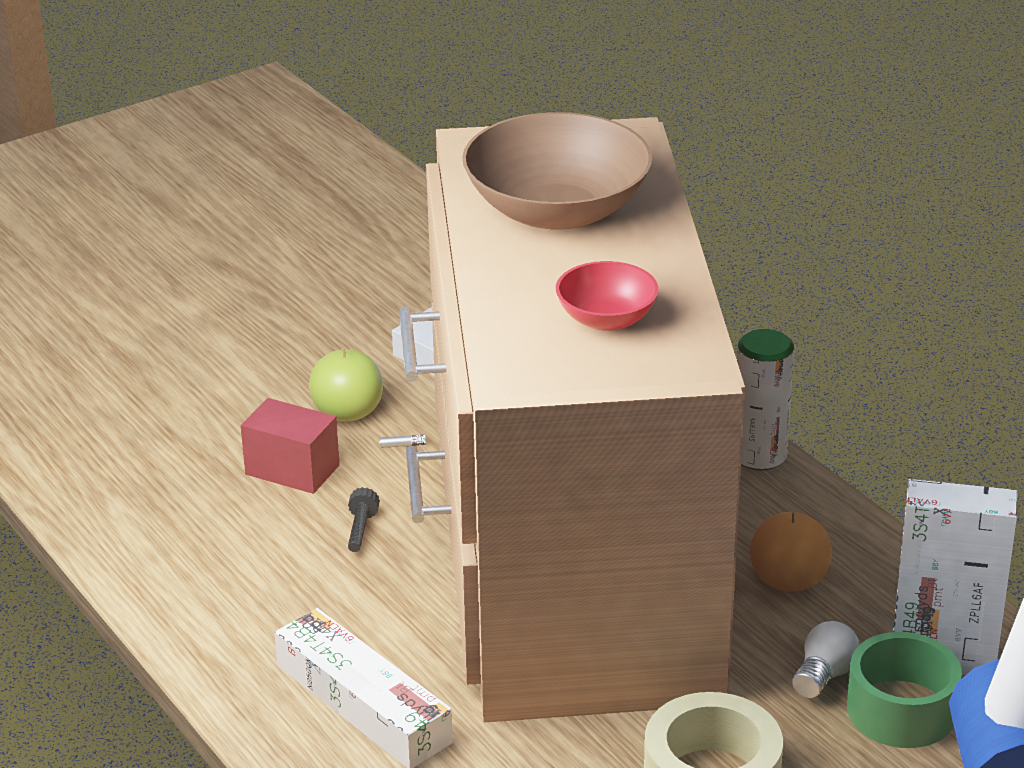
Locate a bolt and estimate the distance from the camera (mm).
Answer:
(362, 510), 2165 mm

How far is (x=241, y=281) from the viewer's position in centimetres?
254.2

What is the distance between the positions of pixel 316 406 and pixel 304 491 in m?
0.113

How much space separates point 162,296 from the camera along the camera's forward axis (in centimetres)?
251.8

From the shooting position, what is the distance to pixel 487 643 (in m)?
1.903

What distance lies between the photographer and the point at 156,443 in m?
2.292

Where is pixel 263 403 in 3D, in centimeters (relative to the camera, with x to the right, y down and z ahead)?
(-24.0, 1.9, 224.4)

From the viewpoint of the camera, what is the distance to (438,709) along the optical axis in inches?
75.10

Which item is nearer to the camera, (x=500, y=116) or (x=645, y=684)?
(x=645, y=684)

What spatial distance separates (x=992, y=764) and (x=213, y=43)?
3.722 meters

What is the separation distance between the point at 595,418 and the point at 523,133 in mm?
375

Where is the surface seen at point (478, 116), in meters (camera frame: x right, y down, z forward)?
(-0.070, -0.558, 4.837)

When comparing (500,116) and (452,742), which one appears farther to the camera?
(500,116)

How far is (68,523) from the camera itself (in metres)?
2.187

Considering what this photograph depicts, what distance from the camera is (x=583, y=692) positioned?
6.375ft

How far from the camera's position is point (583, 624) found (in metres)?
1.901

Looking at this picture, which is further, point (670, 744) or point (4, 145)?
point (4, 145)

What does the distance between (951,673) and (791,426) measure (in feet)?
6.496
